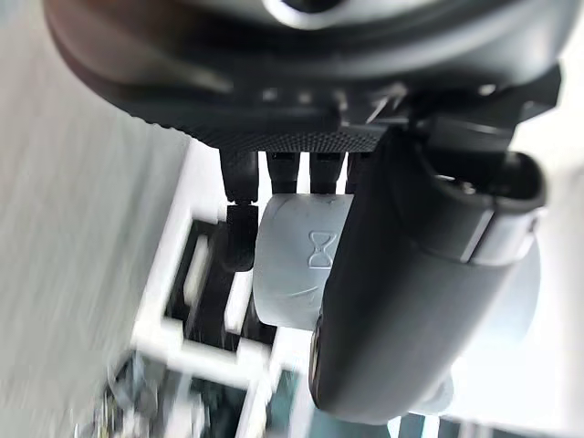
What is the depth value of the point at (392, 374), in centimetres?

6.5 centimetres

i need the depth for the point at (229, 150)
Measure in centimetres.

8.5 centimetres

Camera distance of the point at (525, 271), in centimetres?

9.2 centimetres

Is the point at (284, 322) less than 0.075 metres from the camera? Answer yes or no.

no

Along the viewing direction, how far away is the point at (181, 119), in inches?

2.1 inches

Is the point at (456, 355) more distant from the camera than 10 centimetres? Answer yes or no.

no

